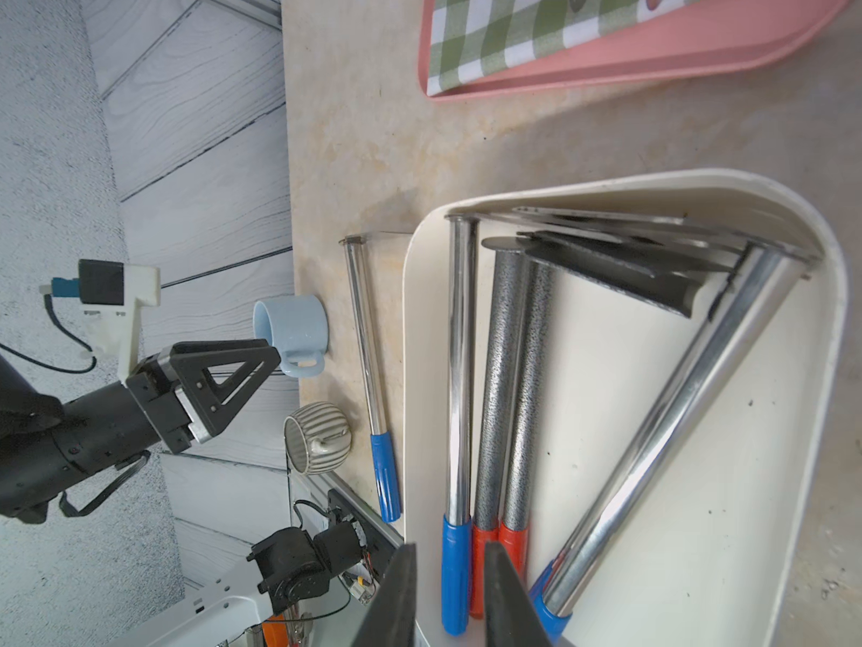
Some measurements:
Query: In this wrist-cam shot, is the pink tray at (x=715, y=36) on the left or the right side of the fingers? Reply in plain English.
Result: To line up with the pink tray at (x=715, y=36), the gripper must shift right.
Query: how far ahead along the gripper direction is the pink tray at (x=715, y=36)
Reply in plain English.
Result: For the fingertips to be even with the pink tray at (x=715, y=36), the arm must advance 18.0cm.
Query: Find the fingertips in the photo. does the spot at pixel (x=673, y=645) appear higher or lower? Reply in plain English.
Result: In the photo, the spot at pixel (x=673, y=645) appears lower than the fingertips.
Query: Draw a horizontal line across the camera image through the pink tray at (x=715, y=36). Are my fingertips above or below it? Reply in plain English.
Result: In the camera image, the fingertips are below the pink tray at (x=715, y=36).
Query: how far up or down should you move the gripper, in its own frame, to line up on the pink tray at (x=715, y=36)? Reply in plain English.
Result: Seen from the wrist camera, the pink tray at (x=715, y=36) sits off the gripper axis vertically, at 13.7cm up.
